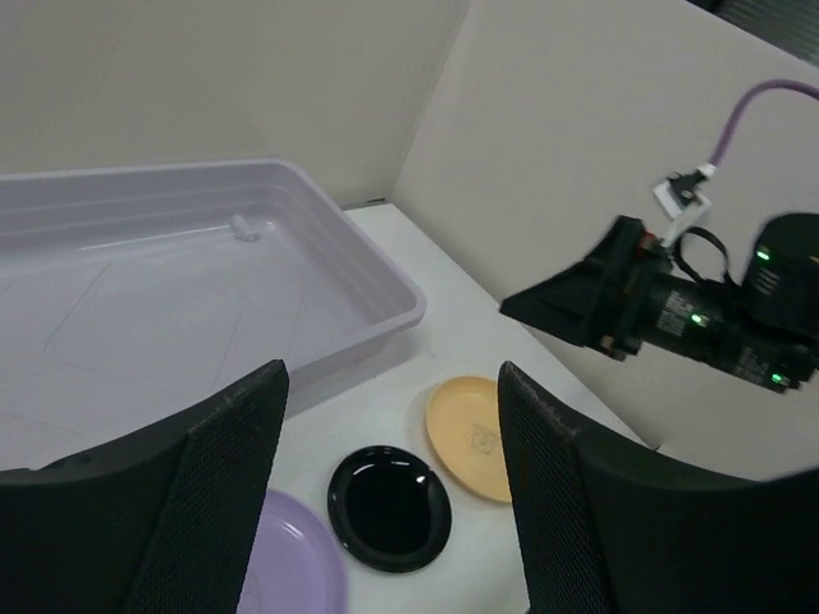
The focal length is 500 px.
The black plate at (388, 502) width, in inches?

6 inches

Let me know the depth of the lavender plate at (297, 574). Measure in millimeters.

493 millimeters

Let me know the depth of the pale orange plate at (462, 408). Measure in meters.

0.73 meters

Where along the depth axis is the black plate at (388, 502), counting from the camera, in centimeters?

58 centimeters

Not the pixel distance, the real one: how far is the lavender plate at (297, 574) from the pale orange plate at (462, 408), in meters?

0.33 meters

